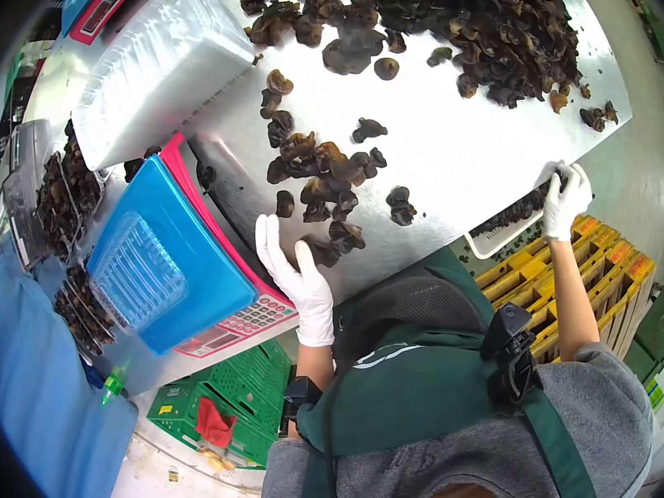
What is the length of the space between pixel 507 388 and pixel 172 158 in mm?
424

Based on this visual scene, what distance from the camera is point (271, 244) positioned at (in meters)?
0.311

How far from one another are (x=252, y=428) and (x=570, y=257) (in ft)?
4.676

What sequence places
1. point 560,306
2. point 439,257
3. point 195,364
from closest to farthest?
point 560,306
point 439,257
point 195,364

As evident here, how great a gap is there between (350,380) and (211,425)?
0.966 meters

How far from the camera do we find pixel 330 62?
258 mm

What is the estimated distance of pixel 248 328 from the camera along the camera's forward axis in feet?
1.300

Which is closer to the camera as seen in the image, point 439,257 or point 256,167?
point 256,167

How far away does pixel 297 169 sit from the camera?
32.6 centimetres

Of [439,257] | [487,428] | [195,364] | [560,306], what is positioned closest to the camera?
[487,428]

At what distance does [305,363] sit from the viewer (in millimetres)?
340

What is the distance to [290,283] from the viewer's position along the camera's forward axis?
12.61 inches

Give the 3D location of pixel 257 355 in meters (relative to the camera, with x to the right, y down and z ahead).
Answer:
(-0.432, 0.601, 1.320)

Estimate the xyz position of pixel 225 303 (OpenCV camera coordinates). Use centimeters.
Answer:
(-14.1, 7.0, 30.9)

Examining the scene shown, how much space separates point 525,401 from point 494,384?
0.115ft

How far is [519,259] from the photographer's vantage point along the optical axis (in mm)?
1176

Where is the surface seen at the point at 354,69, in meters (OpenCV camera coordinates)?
(0.025, -0.230, 0.267)

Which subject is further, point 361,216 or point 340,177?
point 361,216

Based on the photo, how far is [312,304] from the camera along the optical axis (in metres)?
0.320

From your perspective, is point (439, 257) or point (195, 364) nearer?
point (439, 257)

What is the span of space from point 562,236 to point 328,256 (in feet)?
1.311

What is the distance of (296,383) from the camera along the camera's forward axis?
25.0 centimetres

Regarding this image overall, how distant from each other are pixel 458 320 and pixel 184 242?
0.379m
